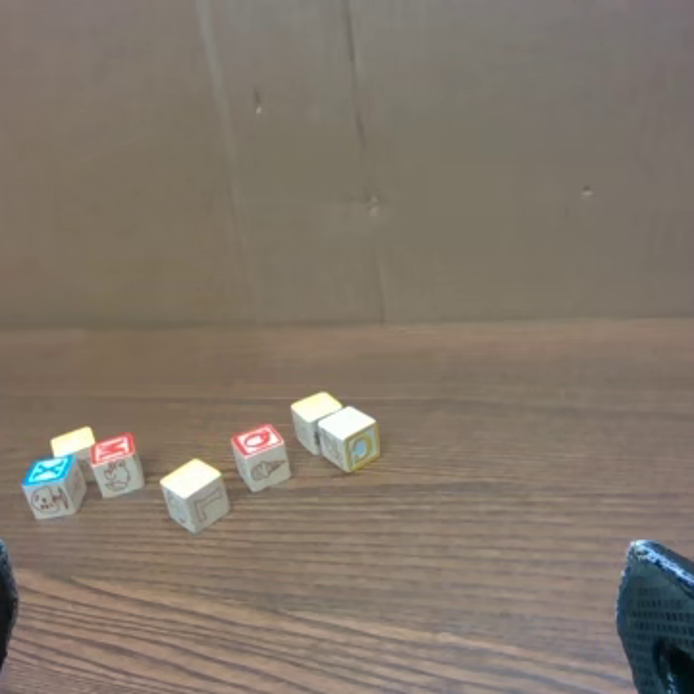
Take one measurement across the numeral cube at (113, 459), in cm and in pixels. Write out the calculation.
Actual span ~ 3.8 cm
Opposite edges: (108, 440), (123, 492)
Apparent span = sqrt((123 - 108)**2 + (492 - 440)**2) = 54 px
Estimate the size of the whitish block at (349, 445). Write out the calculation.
Actual span ~ 4.4 cm
Opposite edges: (349, 407), (349, 471)
Apparent span = 471 - 407 = 64 px
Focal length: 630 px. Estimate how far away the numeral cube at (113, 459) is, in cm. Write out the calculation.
Depth = focal length * actual span / apparent span = 630 * 3.8 / 54 = 44.3 cm
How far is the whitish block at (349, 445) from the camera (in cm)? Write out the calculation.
Depth = focal length * actual span / apparent span = 630 * 4.4 / 64 = 43.3 cm
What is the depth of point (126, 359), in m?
0.676
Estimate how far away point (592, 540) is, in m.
0.337
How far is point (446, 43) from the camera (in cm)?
52.8
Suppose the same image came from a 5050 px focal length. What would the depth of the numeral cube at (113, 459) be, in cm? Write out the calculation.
Depth = focal length * actual span / apparent span = 5050 * 3.8 / 54 = 355.4 cm
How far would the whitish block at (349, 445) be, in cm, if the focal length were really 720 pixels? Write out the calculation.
Depth = focal length * actual span / apparent span = 720 * 4.4 / 64 = 49.5 cm
